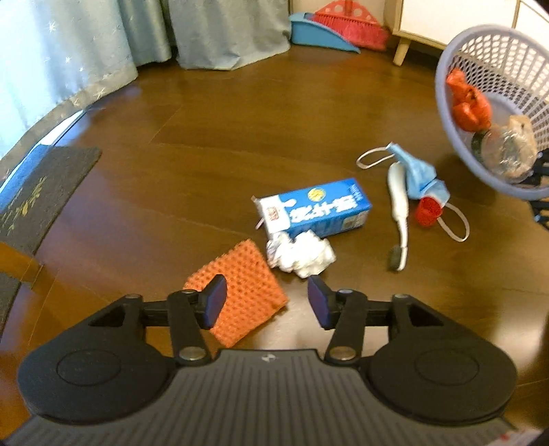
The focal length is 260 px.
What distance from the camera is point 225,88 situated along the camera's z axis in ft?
1.762

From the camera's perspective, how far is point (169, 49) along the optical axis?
0.625 meters

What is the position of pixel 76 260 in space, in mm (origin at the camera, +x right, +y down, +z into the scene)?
(-290, 58, 301)

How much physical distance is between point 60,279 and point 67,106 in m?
0.506

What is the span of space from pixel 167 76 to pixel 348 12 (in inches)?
25.20

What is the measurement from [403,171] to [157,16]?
0.758m

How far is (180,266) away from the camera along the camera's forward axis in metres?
0.292

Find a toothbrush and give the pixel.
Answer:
(398, 213)

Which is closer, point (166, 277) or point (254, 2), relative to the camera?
point (166, 277)

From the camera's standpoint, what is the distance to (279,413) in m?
0.041

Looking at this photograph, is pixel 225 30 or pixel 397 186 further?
pixel 225 30

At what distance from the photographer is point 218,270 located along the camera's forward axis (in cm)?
26.1

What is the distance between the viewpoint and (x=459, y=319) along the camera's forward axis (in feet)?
0.744

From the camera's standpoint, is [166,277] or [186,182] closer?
[166,277]

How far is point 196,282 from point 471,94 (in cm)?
41.4

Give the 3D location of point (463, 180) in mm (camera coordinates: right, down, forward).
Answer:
(331, -70, 345)

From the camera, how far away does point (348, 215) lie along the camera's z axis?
0.898ft

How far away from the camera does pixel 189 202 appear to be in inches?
13.65
